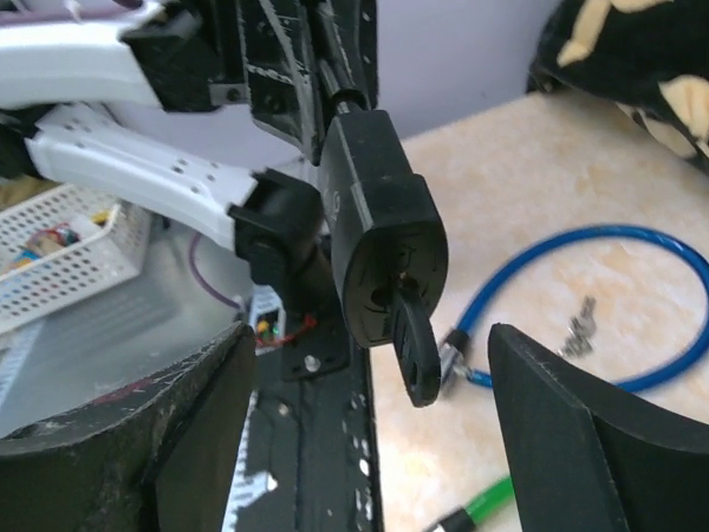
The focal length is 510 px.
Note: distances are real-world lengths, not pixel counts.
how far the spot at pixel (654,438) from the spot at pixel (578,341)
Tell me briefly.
About 37.2 centimeters.
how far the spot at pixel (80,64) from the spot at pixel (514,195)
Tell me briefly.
About 41.9 centimeters.
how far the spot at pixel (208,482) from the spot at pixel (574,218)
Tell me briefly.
About 47.4 centimeters.
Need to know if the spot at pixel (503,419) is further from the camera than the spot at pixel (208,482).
Yes.
